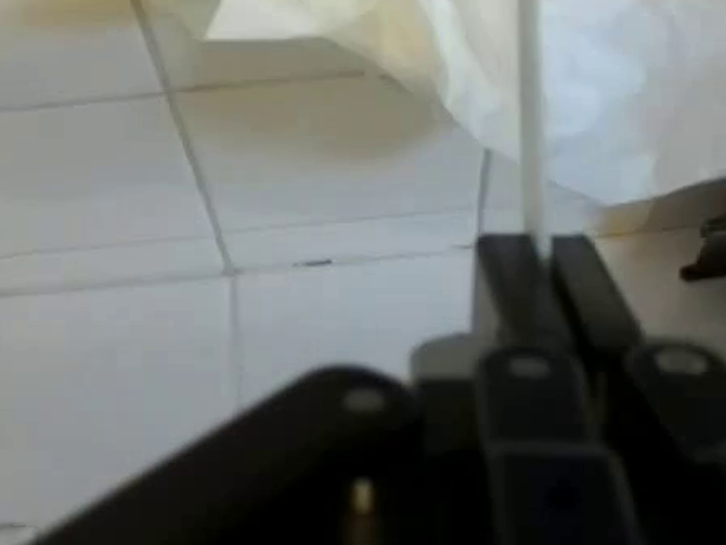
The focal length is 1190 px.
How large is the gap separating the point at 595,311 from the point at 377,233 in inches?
15.14

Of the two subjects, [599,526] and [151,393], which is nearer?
[599,526]

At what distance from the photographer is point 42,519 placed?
0.505 metres

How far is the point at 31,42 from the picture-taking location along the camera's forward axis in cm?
37.8

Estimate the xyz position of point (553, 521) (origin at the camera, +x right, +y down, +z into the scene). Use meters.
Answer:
(0.015, 0.020, 0.097)

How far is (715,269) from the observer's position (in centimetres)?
52.7

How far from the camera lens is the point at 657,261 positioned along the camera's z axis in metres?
0.536

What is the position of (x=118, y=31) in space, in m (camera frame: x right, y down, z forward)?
(-0.079, -0.078, 0.376)

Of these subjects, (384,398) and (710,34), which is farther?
(710,34)

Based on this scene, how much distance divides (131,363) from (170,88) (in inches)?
6.62

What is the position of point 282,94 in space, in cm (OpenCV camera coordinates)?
(-2.9, -6.3, 41.6)

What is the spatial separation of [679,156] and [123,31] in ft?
0.583

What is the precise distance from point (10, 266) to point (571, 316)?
16.56 inches

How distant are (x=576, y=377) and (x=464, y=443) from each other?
0.046 ft

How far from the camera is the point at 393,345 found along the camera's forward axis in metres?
0.529

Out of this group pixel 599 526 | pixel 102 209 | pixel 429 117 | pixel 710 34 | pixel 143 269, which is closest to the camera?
pixel 599 526

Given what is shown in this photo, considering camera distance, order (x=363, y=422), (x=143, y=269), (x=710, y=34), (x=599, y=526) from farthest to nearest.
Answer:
(x=143, y=269) > (x=710, y=34) > (x=363, y=422) > (x=599, y=526)

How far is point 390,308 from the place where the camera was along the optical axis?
0.535m

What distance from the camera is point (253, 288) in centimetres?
54.5

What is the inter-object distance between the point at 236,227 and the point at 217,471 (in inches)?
15.93

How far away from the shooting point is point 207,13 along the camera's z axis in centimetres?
29.6

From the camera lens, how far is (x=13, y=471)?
0.515 m
